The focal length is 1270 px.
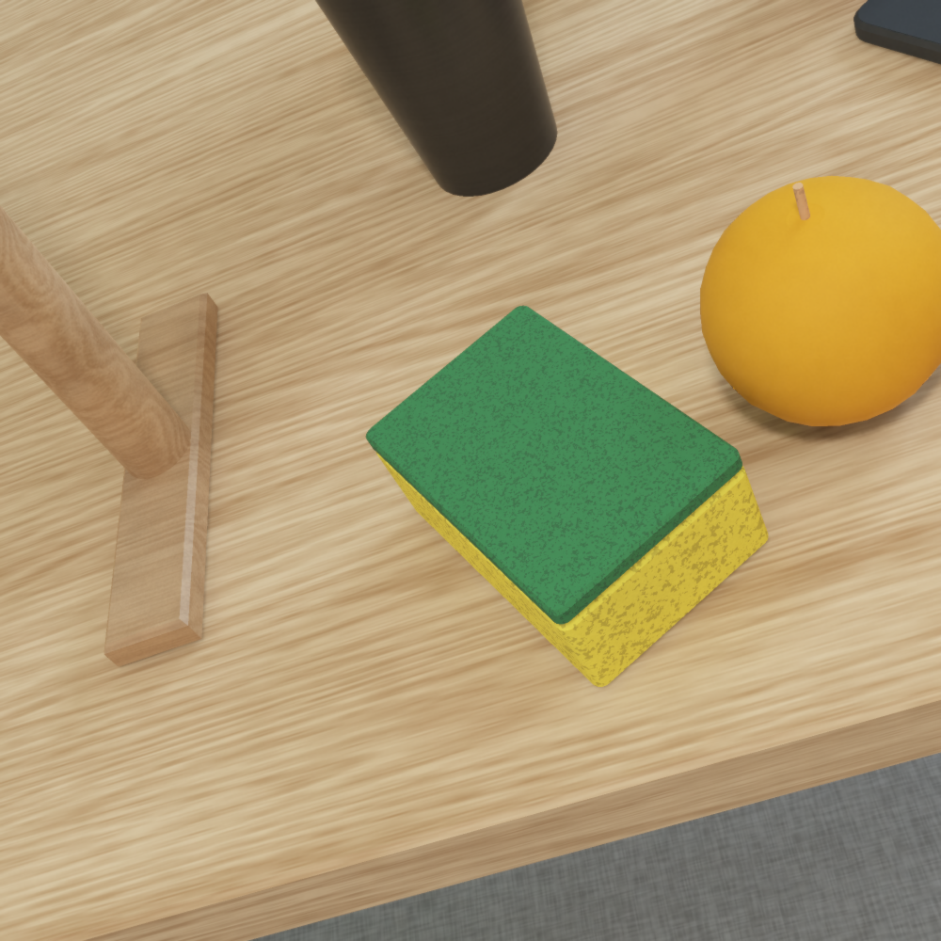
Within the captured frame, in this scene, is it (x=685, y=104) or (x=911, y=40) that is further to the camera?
(x=685, y=104)

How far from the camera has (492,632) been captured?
0.355 meters

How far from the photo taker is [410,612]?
1.217 ft

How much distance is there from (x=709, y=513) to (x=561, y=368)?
64 mm

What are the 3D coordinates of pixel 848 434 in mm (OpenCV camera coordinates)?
(105, -10, 351)

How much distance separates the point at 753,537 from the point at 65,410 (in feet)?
0.957

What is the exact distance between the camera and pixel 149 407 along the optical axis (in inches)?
16.57

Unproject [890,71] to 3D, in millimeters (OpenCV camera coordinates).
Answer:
(145, -138, 438)

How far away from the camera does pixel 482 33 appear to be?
1.414 ft

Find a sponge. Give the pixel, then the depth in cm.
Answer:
[572,489], 32.5 cm

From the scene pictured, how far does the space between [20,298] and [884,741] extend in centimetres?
27.0

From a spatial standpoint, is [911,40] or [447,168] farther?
[447,168]

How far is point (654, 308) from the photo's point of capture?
1.346 ft

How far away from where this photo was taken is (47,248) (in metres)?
0.586

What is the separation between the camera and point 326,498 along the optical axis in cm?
41.4

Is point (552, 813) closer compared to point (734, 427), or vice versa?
point (552, 813)

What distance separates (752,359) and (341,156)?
27.0 centimetres

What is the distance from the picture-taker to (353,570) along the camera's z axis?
15.35 inches
